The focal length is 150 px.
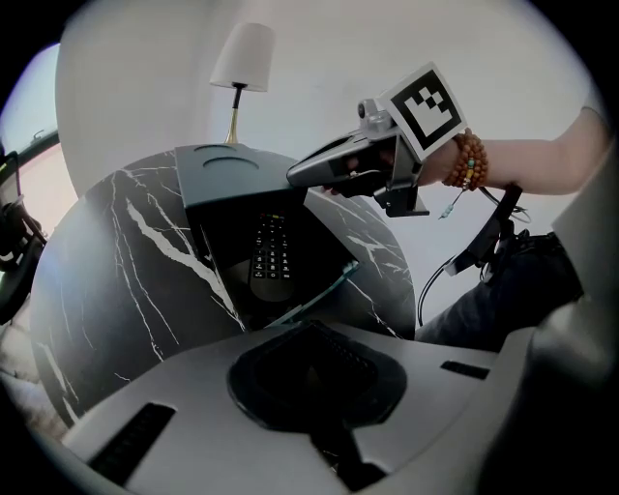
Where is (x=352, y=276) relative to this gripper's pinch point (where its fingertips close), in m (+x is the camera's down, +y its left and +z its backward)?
(-0.013, -0.053, -0.095)

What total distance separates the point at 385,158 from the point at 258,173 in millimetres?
158

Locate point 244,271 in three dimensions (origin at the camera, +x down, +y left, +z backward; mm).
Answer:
(24, 73, -153)

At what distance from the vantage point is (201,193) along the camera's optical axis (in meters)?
0.12

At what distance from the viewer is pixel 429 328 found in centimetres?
25.4

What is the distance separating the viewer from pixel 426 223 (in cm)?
50.9

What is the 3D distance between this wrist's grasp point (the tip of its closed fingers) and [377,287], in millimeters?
135

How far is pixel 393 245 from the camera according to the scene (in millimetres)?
316

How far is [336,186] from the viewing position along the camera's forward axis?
0.19 meters

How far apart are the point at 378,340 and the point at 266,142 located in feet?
2.61

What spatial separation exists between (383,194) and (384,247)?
16.4cm

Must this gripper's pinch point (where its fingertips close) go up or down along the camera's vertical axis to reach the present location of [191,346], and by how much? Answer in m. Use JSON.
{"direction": "down", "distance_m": 0.029}

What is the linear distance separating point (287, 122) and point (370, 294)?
0.69 metres

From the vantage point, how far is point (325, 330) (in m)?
0.09

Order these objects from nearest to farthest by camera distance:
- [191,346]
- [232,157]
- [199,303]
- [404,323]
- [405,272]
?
[191,346] < [199,303] < [404,323] < [232,157] < [405,272]

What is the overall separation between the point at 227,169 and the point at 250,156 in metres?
0.08

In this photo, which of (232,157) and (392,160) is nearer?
(392,160)

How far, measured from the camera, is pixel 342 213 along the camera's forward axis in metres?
0.33

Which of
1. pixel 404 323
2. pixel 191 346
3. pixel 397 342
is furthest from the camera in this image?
pixel 404 323

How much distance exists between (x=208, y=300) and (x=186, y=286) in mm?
30

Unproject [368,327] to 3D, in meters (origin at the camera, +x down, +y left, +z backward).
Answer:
(0.094, -0.070, -0.157)

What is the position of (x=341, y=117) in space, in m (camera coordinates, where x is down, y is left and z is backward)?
(-0.453, -0.108, -0.394)

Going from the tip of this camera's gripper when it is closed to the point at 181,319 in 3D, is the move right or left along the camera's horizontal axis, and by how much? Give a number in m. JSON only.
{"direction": "left", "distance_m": 0.125}

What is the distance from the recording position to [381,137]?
97mm

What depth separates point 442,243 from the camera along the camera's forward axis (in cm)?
49.9

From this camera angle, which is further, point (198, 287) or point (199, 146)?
point (199, 146)

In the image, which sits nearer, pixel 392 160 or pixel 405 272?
pixel 392 160
